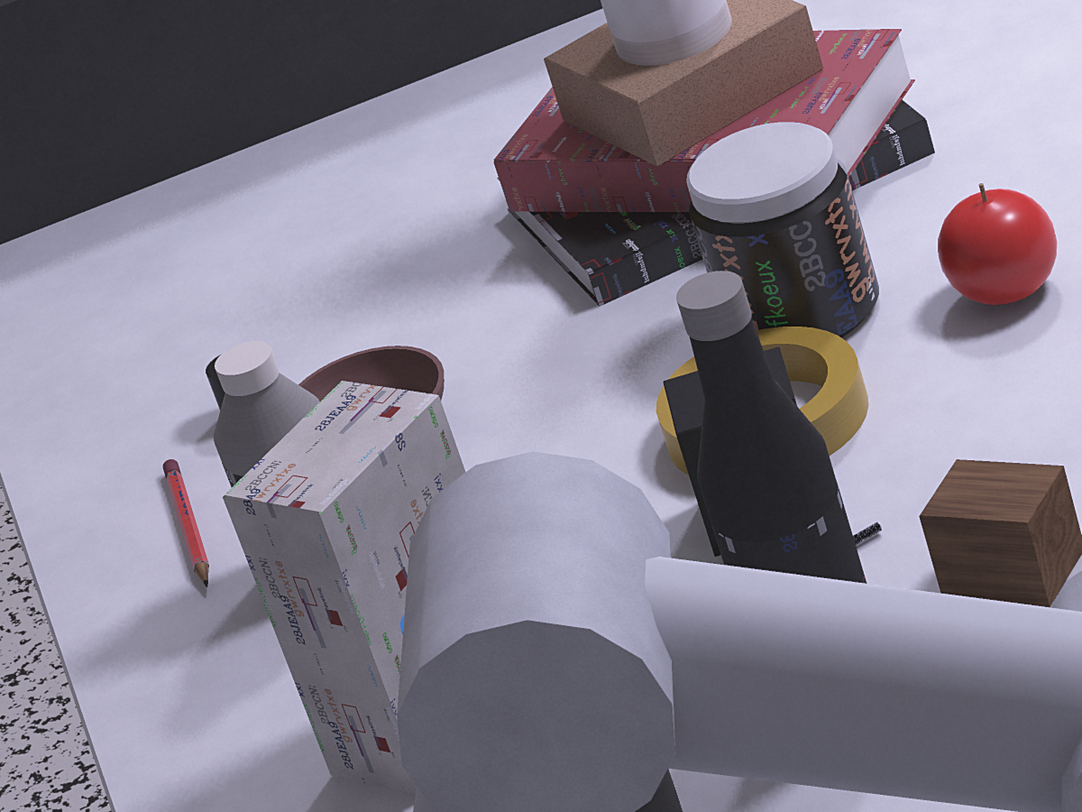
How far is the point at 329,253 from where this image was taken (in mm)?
2446

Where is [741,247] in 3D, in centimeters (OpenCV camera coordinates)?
(10.5, -8.3, 217.2)

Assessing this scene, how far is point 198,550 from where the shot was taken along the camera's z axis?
2.20m

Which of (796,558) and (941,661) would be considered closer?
(941,661)

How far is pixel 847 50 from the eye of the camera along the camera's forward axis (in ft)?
7.72

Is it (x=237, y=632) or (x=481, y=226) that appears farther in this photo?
(x=481, y=226)

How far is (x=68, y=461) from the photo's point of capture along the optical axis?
232.9 centimetres

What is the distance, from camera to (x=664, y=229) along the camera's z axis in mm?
2313

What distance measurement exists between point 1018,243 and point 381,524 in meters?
0.42

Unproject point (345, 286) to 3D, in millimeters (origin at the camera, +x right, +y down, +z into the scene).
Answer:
(-113, -69, 2408)

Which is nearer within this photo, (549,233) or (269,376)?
(269,376)

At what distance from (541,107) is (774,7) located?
157 millimetres

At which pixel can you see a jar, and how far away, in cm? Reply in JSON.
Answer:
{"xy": [784, 226], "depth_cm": 216.2}

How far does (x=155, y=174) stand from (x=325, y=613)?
71.0 cm

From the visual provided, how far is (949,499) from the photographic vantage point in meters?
1.97

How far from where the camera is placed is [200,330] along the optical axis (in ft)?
7.92

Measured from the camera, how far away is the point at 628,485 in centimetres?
152.7

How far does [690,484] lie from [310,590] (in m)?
0.28
